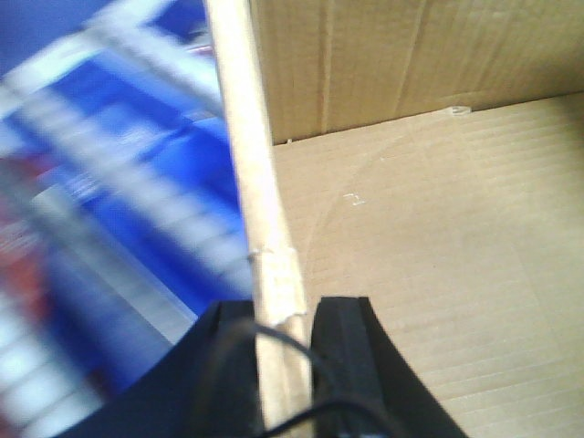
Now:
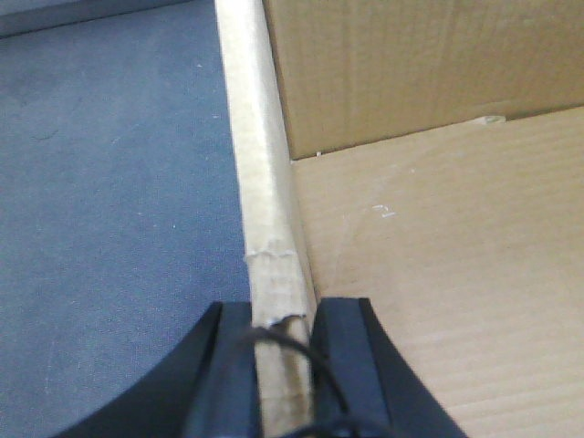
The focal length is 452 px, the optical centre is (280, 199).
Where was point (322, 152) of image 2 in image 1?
[293, 139]
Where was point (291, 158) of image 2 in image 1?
hidden
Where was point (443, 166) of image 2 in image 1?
[410, 154]
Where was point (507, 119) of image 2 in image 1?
[473, 110]
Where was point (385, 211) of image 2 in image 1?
[355, 199]
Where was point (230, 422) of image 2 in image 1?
on the gripper
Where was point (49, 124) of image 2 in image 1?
out of view
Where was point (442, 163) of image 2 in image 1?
[410, 151]
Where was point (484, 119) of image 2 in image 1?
[450, 110]
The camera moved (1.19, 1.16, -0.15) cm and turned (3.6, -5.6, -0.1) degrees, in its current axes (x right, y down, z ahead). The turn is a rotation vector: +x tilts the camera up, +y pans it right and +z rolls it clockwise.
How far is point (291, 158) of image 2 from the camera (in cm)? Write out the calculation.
Same point in image 1: hidden, so can't triangulate
Depth by eye ≈ 33.7 cm
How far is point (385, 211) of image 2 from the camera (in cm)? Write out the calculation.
Same point in image 1: (355, 199)
Lens distortion: small
With the camera's turn undone = (355, 199) rotated by (-3.6, 5.6, 0.1) degrees = (401, 228)
Parallax in y = 228 - 211 = 17 px
Pixels from centre = 228 - 199 = 29 px
Depth = (focal length × move down - pixels from centre × move ahead) / parallax = (452 × 1.16 - 29 × (-0.15)) / 17 = (524.32 - (-4.35)) / 17 = 528.67 / 17 = 31.1 cm
